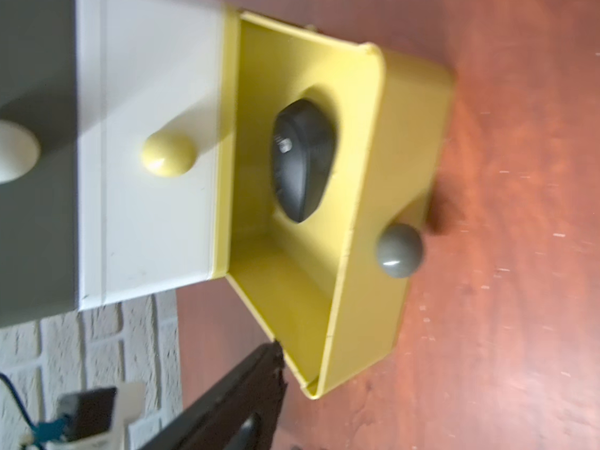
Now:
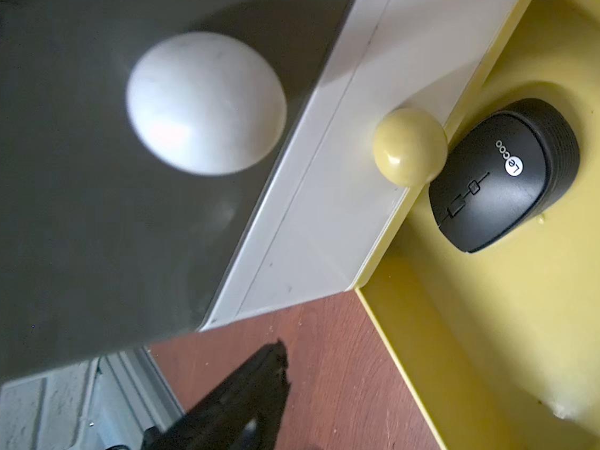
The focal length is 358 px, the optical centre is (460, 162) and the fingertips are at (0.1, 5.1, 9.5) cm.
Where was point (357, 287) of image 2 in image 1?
[223, 272]
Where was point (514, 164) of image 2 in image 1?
[286, 144]
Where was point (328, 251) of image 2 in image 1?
[167, 241]
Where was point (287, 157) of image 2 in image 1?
[82, 180]
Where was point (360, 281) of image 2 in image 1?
[219, 265]
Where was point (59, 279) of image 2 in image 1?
out of view
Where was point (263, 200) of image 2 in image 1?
[81, 211]
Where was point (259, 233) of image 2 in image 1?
[89, 232]
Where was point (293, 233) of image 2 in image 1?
[122, 230]
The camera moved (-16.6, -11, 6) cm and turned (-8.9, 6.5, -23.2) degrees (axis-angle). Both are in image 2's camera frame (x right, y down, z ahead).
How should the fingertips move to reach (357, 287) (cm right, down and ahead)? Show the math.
Match in image 1: (223, 272)
Lens distortion: small
Corrected for the turn = (223, 272) rotated by (8.9, -6.5, 23.2) degrees = (149, 105)
Shift in x = 149 − 357 = -208 px
Pixels from centre = 149 − 460 = -311 px
Depth = (focal length × move right − pixels from centre × move ahead) ÷ shift = (358 × (-16.6) − (-311) × 6) ÷ (-208) = (-5942.8 − (-1866)) ÷ (-208) = -4076.8 ÷ (-208) = 19.6 cm
Right of the camera ≈ -5.6 cm
Down from the camera ≈ 6.4 cm
Offset = (right, down, depth) − fingertips = (-5.6, 6.4, 19.6) − (0.1, 5.1, 9.5) = (-5.7, 1.3, 10.1) cm
Would the fingertips close on that exact spot? no
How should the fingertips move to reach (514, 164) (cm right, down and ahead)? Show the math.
Match in image 1: (286, 144)
Lens distortion: small
Corrected for the turn = (286, 144) rotated by (8.9, -6.5, 23.2) degrees = (262, 2)
Shift in x = 262 − 514 = -252 px
Pixels from centre = 262 − 460 = -198 px
Depth = (focal length × move right − pixels from centre × move ahead) ÷ shift = (358 × (-16.6) − (-198) × 6) ÷ (-252) = (-5942.8 − (-1188)) ÷ (-252) = -4754.8 ÷ (-252) = 18.9 cm
Right of the camera = (x − centre x) × depth ÷ focal length = (514 − 460) × 18.9 ÷ 358 = 2.9 cm
Down from the camera = (y − centre y) × depth ÷ focal length = (164 − 162) × 18.9 ÷ 358 = 0.1 cm
Offset = (right, down, depth) − fingertips = (2.9, 0.1, 18.9) − (0.1, 5.1, 9.5) = (2.8, -5.0, 9.4) cm
Would the fingertips close on that exact spot? no
